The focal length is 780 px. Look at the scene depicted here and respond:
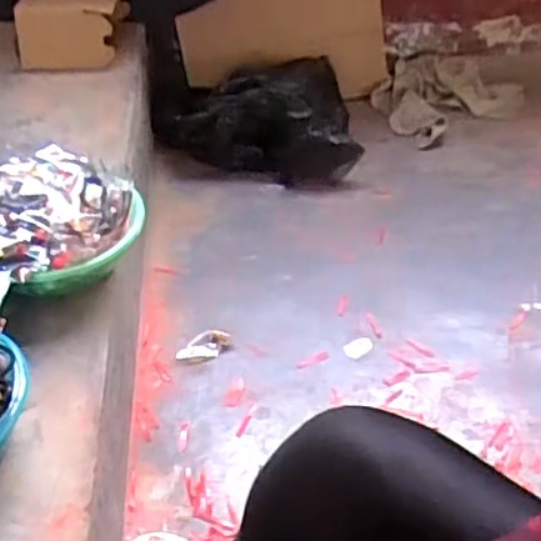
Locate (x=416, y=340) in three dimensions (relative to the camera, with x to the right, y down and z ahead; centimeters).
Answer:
(22.2, 10.7, 119.9)

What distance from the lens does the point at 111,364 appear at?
0.930 m

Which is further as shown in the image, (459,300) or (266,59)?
(266,59)

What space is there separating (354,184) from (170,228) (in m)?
0.371

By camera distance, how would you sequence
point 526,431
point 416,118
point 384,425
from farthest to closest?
1. point 416,118
2. point 526,431
3. point 384,425

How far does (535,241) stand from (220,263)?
546mm

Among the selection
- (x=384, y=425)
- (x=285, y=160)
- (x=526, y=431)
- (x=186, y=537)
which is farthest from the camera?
(x=285, y=160)

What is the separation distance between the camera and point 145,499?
96.5cm

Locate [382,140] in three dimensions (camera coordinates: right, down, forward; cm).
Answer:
(23.0, -26.6, 164.5)

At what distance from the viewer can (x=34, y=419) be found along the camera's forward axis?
2.693 feet

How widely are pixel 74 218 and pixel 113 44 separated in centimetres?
73.6

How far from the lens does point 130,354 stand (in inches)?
40.72

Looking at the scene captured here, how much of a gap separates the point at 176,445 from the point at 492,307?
1.793 ft

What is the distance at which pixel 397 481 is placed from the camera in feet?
1.539

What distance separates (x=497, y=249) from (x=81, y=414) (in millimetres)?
838

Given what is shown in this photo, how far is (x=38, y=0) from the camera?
155.7 centimetres

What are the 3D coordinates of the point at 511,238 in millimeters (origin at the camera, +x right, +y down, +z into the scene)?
(421, -55, 1400)

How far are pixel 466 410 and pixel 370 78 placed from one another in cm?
120.9

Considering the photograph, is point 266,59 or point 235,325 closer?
point 235,325

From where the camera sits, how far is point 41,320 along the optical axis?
3.058 feet

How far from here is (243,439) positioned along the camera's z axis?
1046mm

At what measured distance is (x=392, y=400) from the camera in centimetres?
109.7

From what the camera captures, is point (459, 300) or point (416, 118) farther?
point (416, 118)
